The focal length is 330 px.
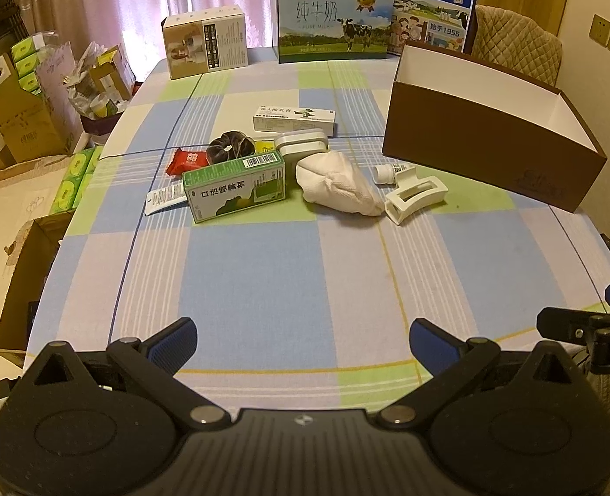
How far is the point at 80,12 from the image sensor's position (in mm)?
1032

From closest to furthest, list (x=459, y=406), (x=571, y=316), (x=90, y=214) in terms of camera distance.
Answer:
(x=459, y=406) < (x=571, y=316) < (x=90, y=214)

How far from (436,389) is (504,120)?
0.41 metres

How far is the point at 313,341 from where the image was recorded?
0.29m

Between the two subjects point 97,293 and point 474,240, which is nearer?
point 97,293

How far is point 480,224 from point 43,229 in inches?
34.63

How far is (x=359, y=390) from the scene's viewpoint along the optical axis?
25.9 cm

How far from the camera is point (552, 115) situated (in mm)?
486

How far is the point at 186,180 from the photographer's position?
0.34 metres

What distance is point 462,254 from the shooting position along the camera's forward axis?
1.143 feet

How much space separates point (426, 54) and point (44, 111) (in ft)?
3.96

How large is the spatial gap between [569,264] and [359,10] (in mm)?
663

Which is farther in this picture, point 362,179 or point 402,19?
point 402,19

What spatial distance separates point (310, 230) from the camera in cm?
36.9

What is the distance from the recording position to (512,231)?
37.2 centimetres

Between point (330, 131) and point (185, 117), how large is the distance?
267 mm

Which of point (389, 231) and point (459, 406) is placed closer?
point (459, 406)

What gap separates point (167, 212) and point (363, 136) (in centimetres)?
31.6

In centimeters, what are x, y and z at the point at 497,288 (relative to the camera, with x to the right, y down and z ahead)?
(21.6, 4.6, 31.9)

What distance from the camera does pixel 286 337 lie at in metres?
0.29

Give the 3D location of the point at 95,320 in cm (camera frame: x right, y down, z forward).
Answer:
(-22.1, 7.8, 28.8)

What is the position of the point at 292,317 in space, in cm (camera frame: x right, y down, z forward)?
(-1.1, 6.5, 30.2)

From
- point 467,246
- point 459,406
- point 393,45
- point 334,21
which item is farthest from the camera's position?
point 393,45
